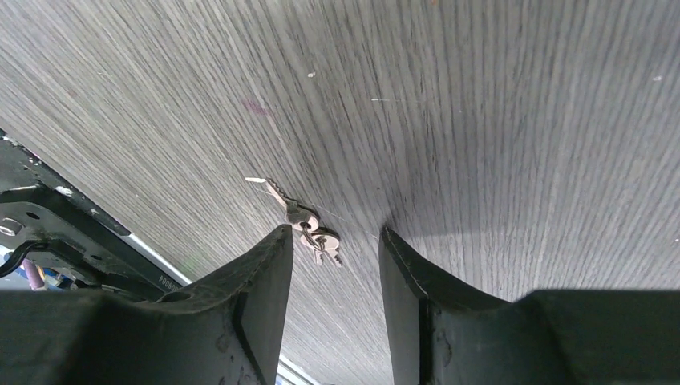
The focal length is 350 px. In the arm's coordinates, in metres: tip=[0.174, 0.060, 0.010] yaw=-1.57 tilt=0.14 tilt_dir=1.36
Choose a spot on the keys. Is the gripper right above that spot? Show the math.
Keys: pixel (309, 228)
Spot straight below the gripper: (336, 223)
Error right in the image ≈ -0.012 m
Error up in the image ≈ -0.005 m
Image right, in the arm's axes = (cos(yaw), sin(yaw)) = (cos(-1.57), sin(-1.57)) = (0.001, -1.000)
Image up, in the arm's axes = (-sin(yaw), cos(yaw)) = (1.000, 0.001)
Move = error right · image right + error up · image up = -0.012 · (0.001, -1.000) + (-0.005) · (1.000, 0.001) = (-0.005, 0.012) m
Goal = tip + move = (0.174, 0.060) + (-0.005, 0.012) = (0.169, 0.072) m
Length of the move = √((-0.005)² + 0.012²) = 0.013 m
Lined up (within 0.02 m)? 0.013 < 0.02, so yes
